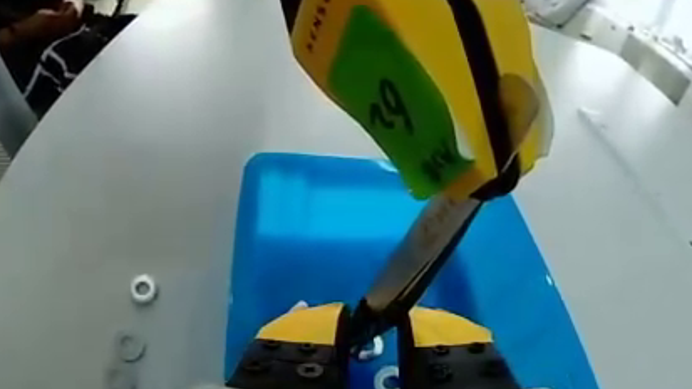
**Question:** Quick one: is the green sticker farther from the lens than the washer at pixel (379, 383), or closer?
**Answer:** closer

**Question:** Answer up or down. In the frame, which way is the washer from the green sticker?
**Answer:** down

